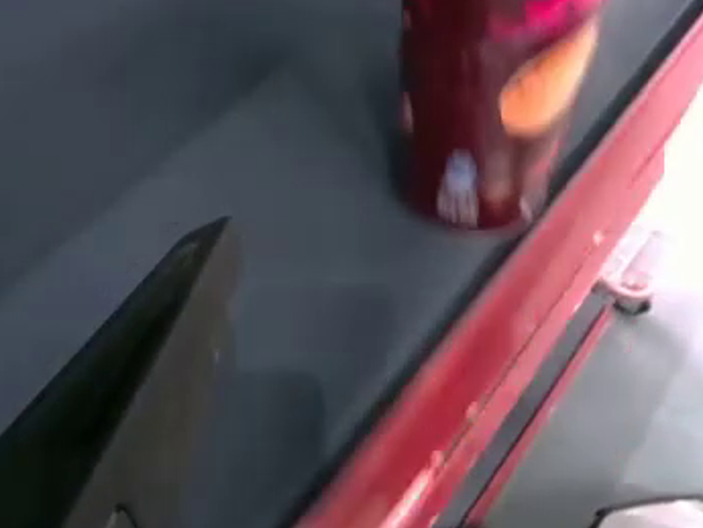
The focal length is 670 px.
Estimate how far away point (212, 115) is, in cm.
29.5
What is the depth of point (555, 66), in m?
0.20
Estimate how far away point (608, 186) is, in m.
0.31
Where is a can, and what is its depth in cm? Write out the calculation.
Location: (494, 62)
Endpoints: (402, 58), (589, 64)
Size in pixels = sqrt((589 - 402)**2 + (64 - 58)**2) = 187 px
Physical size ~ 6.0 cm
Depth = focal length * physical size / size in pixels = 670 * 6.0 / 187 = 21.5 cm
